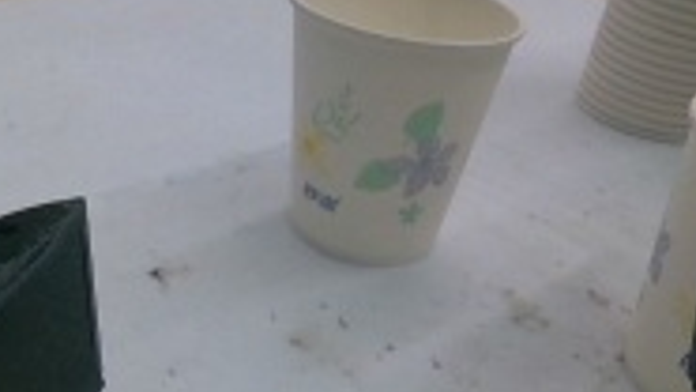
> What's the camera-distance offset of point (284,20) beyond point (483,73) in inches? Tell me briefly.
About 9.0 inches.
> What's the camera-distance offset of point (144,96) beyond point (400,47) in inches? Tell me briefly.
About 5.2 inches.
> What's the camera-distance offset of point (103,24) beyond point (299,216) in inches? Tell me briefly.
About 5.8 inches.
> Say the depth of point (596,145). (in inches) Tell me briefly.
15.4 inches.
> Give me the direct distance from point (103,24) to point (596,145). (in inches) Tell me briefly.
I'd say 10.0 inches.
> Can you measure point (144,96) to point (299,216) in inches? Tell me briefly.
Roughly 4.7 inches.
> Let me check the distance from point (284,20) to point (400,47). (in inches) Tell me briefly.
Around 10.1 inches.
